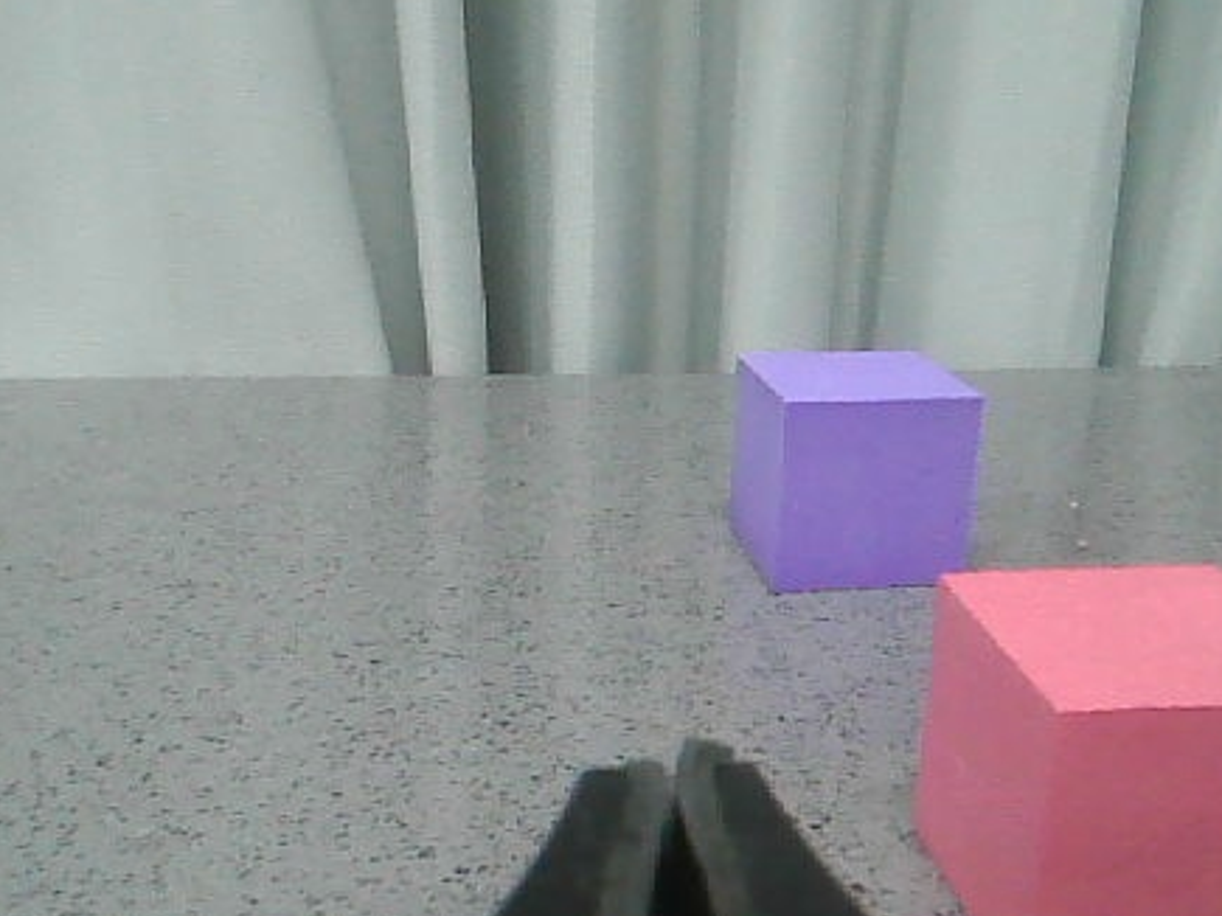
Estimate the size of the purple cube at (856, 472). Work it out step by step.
Physical size ≈ 7.7 cm
Opposite edges: (734, 472), (973, 472)
Size in the image = 973 − 734 = 239 px
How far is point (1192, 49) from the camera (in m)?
0.659
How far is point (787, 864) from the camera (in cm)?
9.9
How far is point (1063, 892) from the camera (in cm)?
23.5
